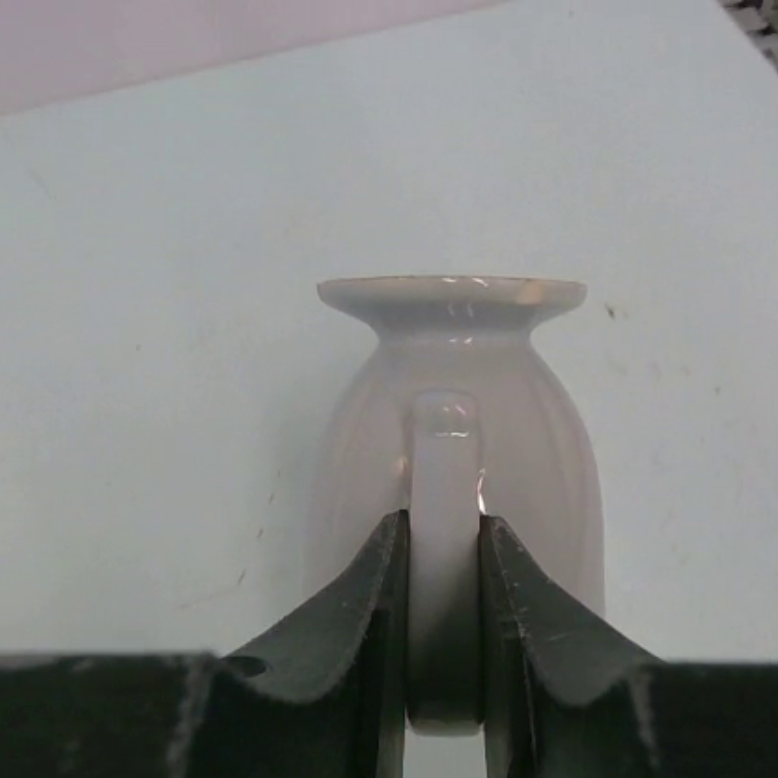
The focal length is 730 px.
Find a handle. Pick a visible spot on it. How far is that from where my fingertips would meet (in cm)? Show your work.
Where the fingertips would meet: pixel (444, 535), depth ≈ 14.9 cm
Handle: pixel (444, 661), depth ≈ 13.2 cm
Ahead = object depth - fingertip depth = 13.2 - 14.9 = -1.7 cm
Right of the fingertips ≈ 0.0 cm
Down from the fingertips ≈ 2.1 cm
Total distance = √(ahead² + right² + down²) = √((-1.7)² + 0.0² + 2.1²) = 2.7 cm
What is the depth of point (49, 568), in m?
0.289
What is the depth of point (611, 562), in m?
0.292
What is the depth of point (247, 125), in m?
0.409
